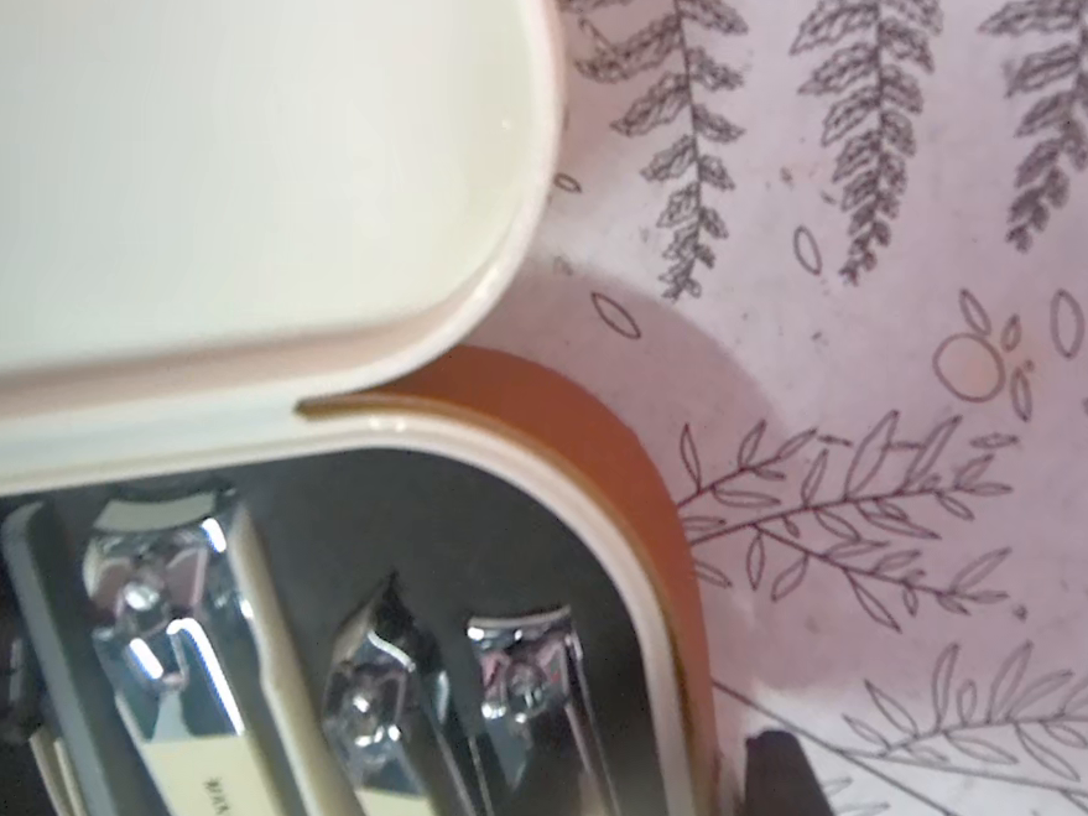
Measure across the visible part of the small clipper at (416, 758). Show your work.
Physical size ≈ 1.4 cm
Edges: (351, 781), (469, 740)
Size in the image = √((469 - 351)² + (781 - 740)²) = 125 px
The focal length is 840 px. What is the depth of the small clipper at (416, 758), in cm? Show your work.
Distance from the camera = focal length × physical size / size in the image = 840 × 1.4 / 125 = 9.4 cm
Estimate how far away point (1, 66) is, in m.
0.08
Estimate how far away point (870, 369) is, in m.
0.10
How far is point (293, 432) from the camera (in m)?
0.08
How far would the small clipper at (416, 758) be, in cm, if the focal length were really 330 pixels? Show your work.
Distance from the camera = focal length × physical size / size in the image = 330 × 1.4 / 125 = 3.7 cm
